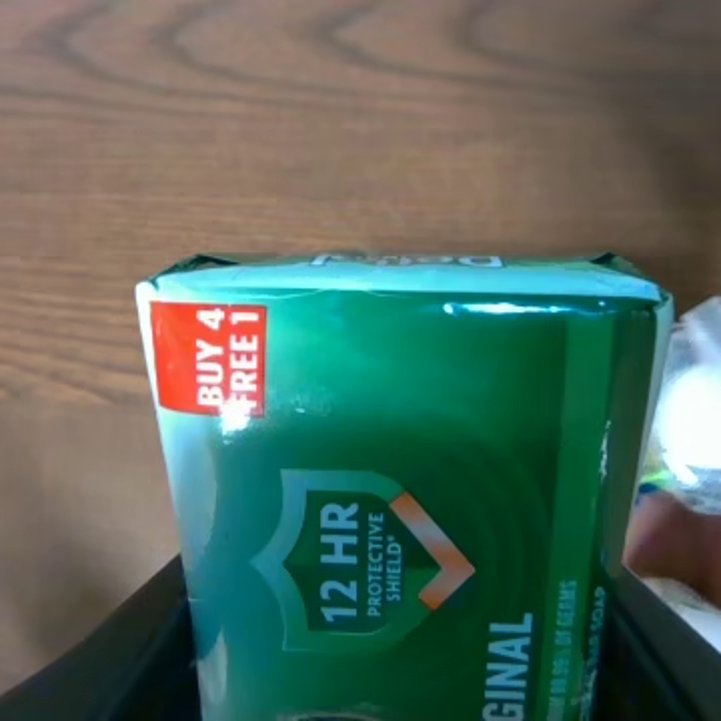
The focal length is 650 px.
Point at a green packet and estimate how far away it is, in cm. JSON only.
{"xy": [401, 393], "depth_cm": 6.3}
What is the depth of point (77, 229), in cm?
43.2
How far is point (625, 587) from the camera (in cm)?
8.2
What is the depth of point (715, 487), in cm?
25.6
